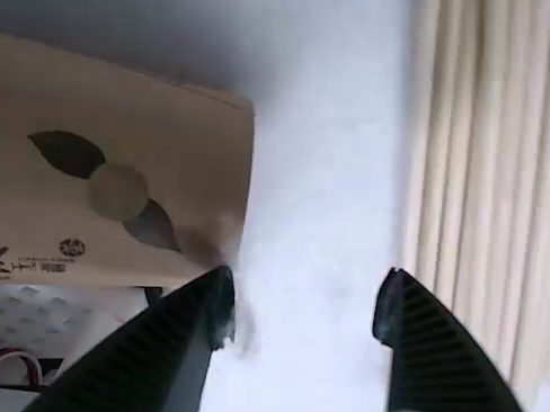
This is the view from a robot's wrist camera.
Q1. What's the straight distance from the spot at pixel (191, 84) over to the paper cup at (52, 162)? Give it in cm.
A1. 4.5 cm

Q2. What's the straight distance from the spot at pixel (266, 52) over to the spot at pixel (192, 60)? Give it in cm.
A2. 2.2 cm

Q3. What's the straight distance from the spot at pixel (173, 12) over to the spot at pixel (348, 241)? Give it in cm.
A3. 9.2 cm

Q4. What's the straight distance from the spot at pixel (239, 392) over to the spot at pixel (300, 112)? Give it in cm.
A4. 12.3 cm

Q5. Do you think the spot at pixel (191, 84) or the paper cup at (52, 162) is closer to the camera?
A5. The paper cup at (52, 162)

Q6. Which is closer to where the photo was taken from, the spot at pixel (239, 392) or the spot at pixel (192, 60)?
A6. The spot at pixel (192, 60)

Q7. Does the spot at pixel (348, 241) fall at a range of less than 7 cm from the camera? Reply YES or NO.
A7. NO

